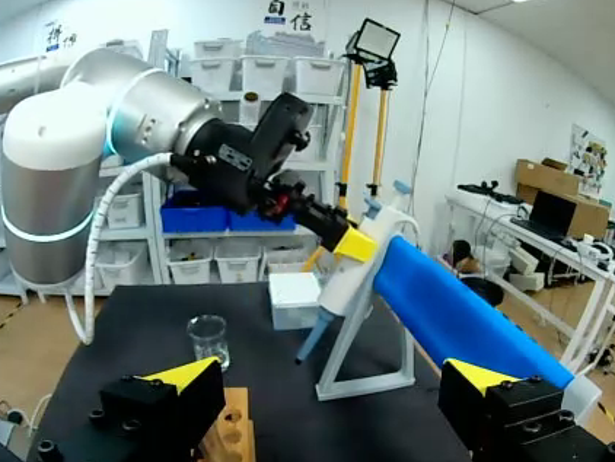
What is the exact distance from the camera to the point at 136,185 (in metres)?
2.079

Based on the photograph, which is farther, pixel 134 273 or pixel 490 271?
pixel 490 271

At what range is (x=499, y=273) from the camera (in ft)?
7.872

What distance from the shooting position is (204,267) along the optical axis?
1.958m

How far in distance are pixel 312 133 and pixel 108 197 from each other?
164.7 centimetres

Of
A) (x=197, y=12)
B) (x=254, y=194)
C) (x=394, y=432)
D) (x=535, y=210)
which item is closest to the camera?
(x=254, y=194)

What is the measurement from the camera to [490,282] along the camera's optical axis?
1.704 meters

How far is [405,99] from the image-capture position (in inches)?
91.14

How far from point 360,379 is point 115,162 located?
1860 millimetres

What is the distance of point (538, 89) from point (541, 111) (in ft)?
0.859

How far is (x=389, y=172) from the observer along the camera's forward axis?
2488mm

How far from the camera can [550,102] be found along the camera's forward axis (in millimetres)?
2540

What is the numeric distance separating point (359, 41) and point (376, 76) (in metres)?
0.475

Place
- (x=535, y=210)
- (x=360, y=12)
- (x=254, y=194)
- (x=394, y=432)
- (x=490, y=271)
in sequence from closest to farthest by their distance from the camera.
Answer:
(x=254, y=194) < (x=394, y=432) < (x=535, y=210) < (x=360, y=12) < (x=490, y=271)

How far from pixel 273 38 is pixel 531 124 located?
9.086ft

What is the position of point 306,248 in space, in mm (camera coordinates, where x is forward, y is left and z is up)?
(2387, 6, -134)

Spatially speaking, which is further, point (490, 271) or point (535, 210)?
point (490, 271)

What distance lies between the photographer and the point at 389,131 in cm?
237.8

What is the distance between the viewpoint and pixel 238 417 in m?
0.298

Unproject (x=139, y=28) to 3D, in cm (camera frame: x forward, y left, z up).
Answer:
(176.5, 135.7, 161.3)

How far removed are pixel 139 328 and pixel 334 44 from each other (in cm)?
233.3

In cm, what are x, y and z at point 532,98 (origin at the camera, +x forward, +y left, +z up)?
(249.2, -242.1, 154.0)

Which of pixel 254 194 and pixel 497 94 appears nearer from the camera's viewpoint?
pixel 254 194
